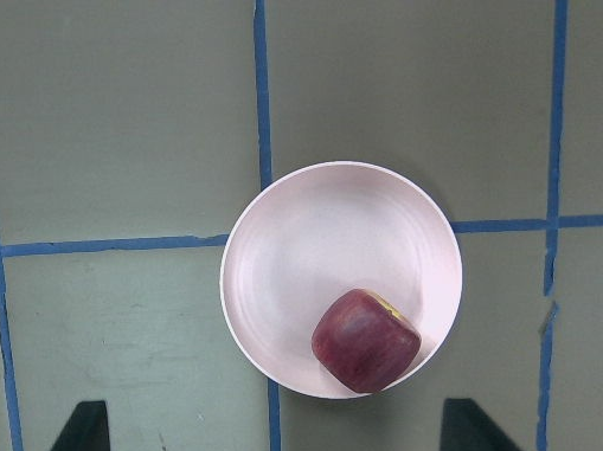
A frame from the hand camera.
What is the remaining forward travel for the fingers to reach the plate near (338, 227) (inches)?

~12in

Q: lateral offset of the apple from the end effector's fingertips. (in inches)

Right 3in

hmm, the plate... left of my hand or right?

Right

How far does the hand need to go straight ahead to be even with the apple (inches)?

~9in

